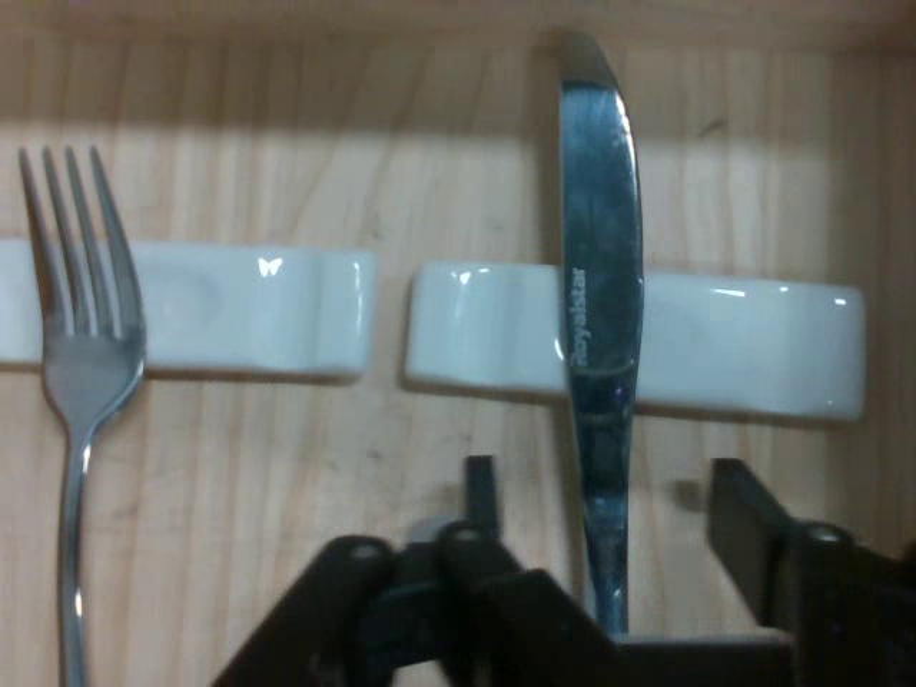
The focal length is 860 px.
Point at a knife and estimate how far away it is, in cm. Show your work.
Location: (603, 215)
Edge pixels: (565, 334), (641, 333)
Apparent span = sqrt((641 - 565)^2 + (334 - 333)^2) = 76 px
Real span ≈ 1.8 cm
Depth = focal length * real span / apparent span = 860 * 1.8 / 76 = 20.4 cm
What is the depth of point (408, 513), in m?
0.22
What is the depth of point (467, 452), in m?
0.22
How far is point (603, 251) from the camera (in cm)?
21.2
